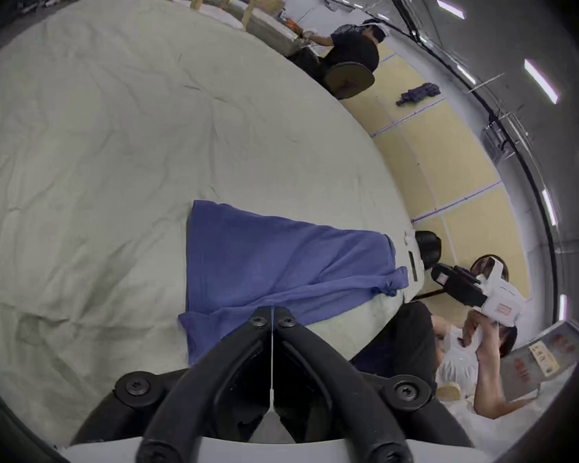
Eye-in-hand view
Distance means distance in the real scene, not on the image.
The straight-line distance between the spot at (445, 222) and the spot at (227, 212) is 176.1 cm.
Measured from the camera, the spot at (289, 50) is 130.6 cm away.
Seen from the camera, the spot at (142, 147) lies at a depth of 16.0 cm.
